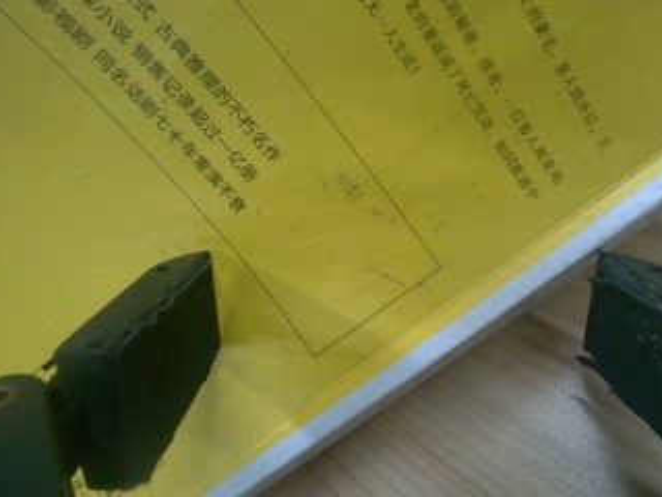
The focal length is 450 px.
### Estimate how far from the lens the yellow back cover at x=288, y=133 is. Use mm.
87 millimeters.

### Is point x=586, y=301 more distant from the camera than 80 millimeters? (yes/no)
Yes.

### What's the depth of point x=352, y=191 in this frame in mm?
90 millimeters.

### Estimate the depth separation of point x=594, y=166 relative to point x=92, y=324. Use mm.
25 millimeters.

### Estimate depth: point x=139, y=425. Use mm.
63 millimeters.

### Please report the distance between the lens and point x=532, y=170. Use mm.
90 millimeters.

